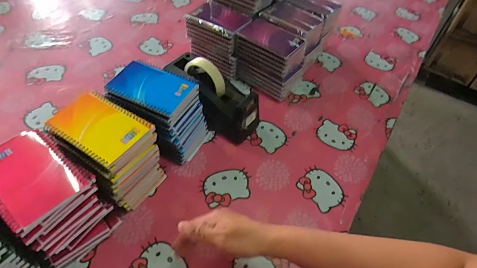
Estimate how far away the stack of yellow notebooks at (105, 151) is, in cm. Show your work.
Edges: (73, 100), (157, 187)
Actual size: about 19.9 cm
Size in pixels = sqrt((157 - 73)^2 + (187 - 100)^2) = 121 px
Focal length: about 300 px
Depth = focal length * actual size / size in pixels = 300 * 19.9 / 121 = 49.3 cm
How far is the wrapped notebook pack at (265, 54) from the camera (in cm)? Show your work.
Edges: (234, 35), (303, 74)
Actual size: about 18.4 cm
Size in pixels = sqrt((303 - 234)^2 + (74 - 35)^2) = 79 px
Depth = focal length * actual size / size in pixels = 300 * 18.4 / 79 = 69.9 cm
